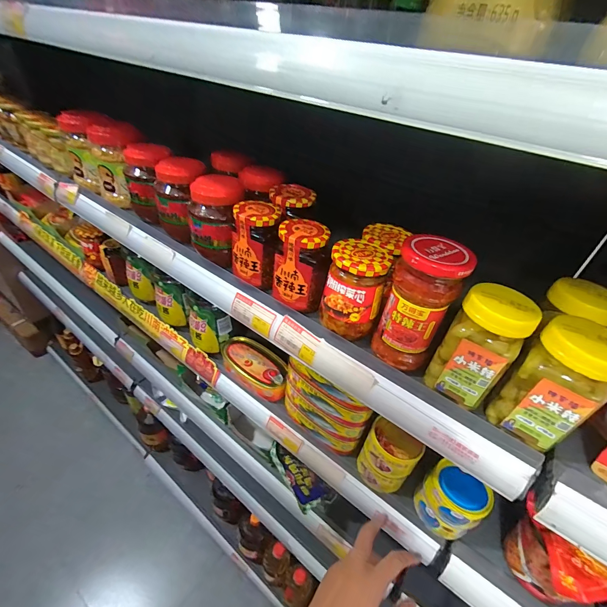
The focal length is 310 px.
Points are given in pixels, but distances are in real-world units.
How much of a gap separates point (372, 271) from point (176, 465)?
131.0 centimetres

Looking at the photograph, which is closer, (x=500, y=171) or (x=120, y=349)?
(x=500, y=171)

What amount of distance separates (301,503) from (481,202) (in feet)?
2.02

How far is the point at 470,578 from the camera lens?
398 mm

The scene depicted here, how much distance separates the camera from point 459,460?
0.30 metres

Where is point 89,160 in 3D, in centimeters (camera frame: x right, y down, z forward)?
(-39.4, -26.3, 57.8)

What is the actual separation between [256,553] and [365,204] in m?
1.12

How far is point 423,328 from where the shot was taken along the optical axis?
1.015 ft

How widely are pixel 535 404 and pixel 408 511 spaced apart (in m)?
0.28

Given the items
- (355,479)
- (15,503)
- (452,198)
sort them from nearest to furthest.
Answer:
(355,479), (452,198), (15,503)

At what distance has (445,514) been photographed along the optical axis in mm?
394

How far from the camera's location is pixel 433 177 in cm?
58.0

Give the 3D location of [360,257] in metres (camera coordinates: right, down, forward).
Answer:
(0.059, -0.048, 0.329)

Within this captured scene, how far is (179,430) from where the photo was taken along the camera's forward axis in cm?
102.5

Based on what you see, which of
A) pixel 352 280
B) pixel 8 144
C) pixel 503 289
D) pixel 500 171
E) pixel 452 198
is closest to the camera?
pixel 503 289

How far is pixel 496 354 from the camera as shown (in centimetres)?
27.3

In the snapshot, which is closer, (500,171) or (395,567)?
(395,567)

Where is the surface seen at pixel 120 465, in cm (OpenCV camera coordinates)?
(-85.5, 75.6, 146.4)

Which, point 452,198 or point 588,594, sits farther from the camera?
point 452,198

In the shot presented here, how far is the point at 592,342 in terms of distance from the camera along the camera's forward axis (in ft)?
0.79

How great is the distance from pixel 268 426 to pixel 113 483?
136.0cm

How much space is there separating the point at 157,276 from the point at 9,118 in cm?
58.6

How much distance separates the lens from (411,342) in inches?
12.65
